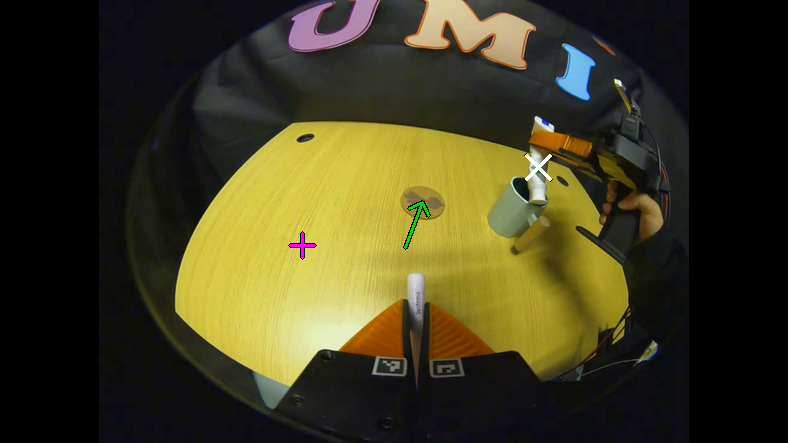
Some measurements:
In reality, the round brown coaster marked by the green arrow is 0.082 m wide.
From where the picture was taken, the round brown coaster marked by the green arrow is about 0.353 m away.
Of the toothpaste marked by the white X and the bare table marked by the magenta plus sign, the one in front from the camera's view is the toothpaste.
